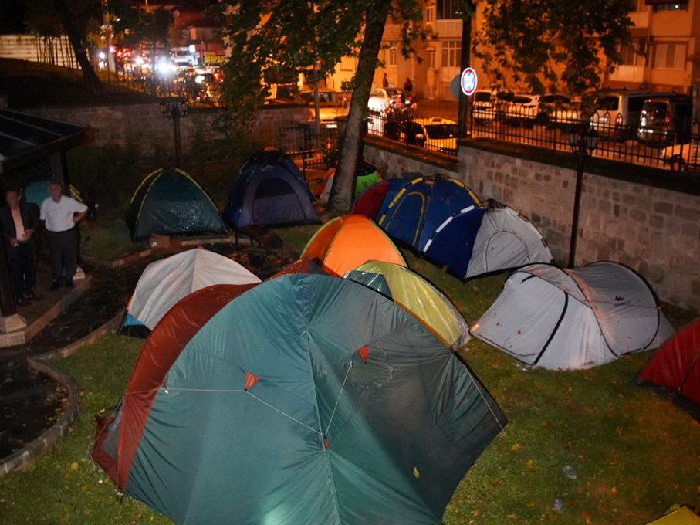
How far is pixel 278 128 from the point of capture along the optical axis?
2143 centimetres

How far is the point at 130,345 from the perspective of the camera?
868 cm

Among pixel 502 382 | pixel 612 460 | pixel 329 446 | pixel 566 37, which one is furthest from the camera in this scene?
pixel 566 37

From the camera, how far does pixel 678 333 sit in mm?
7016

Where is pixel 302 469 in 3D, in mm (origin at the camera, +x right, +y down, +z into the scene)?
(-378, 1669, 5289)

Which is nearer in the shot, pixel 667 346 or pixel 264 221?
pixel 667 346

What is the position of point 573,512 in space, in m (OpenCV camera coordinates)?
(1.92, 2.15, 5.57)

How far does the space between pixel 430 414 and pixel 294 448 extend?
1.40 m

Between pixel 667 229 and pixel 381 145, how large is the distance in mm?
8556

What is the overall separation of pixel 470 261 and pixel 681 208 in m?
3.20

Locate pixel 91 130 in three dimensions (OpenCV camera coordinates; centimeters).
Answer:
(-418, -213, 1074)

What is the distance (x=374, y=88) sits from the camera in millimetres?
34850

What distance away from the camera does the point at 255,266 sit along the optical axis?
38.7ft

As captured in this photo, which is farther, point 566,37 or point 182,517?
point 566,37

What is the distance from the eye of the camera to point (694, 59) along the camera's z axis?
2802cm

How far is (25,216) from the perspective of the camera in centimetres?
940

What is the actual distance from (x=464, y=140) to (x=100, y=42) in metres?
28.1

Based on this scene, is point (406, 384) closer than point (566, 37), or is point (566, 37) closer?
point (406, 384)

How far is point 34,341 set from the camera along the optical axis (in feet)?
28.7

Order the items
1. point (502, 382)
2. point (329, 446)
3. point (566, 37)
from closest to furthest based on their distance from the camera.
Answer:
point (329, 446)
point (502, 382)
point (566, 37)

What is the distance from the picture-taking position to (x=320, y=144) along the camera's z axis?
18224 millimetres

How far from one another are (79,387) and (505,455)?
4.79 m

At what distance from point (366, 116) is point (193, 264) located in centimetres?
708
